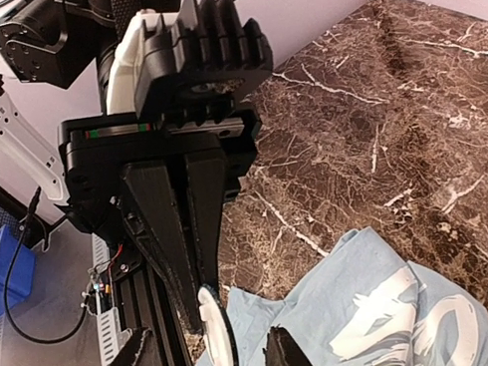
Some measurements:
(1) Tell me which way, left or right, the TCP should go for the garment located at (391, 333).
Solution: right
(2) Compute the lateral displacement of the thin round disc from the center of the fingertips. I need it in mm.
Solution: right: 3
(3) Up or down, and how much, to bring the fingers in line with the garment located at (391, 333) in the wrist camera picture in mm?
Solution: down: 124
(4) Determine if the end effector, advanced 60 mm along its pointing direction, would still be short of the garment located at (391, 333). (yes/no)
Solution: yes
